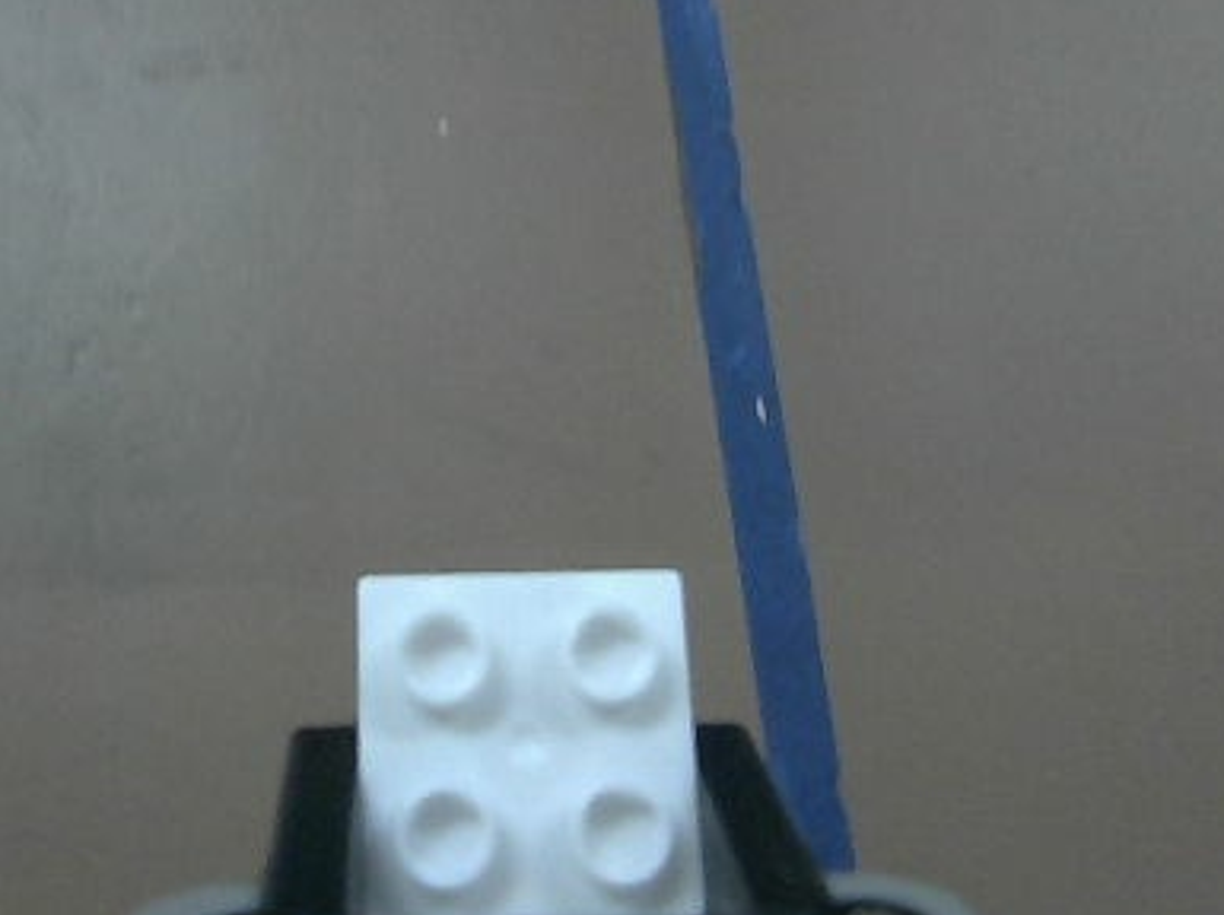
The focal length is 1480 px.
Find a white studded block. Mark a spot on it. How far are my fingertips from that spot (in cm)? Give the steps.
Where the fingertips would meet: at (519, 821), depth ~ 16.0 cm
White studded block: at (526, 700), depth ~ 14.0 cm
Forward = object depth - fingertip depth = 14.0 - 16.0 = -2.0 cm
Right of the fingertips ~ -0.1 cm
Down from the fingertips ~ -1.9 cm
Straight-line distance = sqrt(forward**2 + right**2 + down**2) = sqrt((-2.0)**2 + (-0.1)**2 + (-1.9)**2) = 2.8 cm
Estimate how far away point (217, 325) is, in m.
0.234
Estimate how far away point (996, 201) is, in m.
0.234
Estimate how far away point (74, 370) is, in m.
0.232
